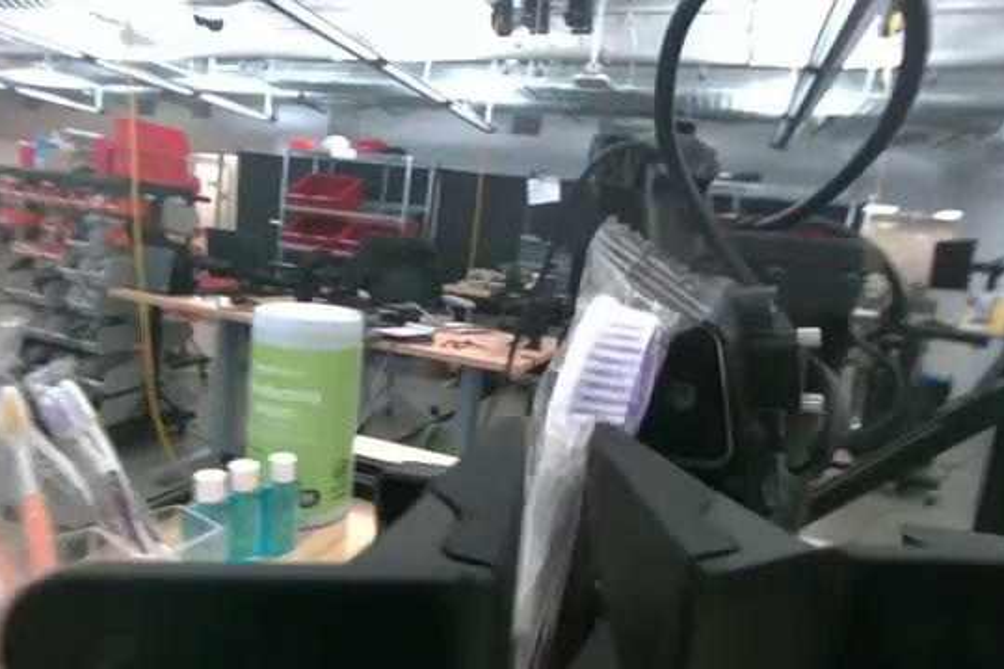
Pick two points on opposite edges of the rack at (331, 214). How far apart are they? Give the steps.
True size: about 129.3 cm
Edge pixels: (280, 202), (436, 208)
Size in pixels = sqrt((436 - 280)^2 + (208 - 202)^2) = 156 px
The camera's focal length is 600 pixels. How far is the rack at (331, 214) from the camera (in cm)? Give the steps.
Depth = focal length * true size / size in pixels = 600 * 129.3 / 156 = 497.3 cm
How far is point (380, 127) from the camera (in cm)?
486.1
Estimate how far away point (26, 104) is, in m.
4.44
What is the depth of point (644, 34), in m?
4.21
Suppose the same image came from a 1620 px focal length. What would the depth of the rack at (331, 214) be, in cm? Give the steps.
Depth = focal length * true size / size in pixels = 1620 * 129.3 / 156 = 1342.7 cm
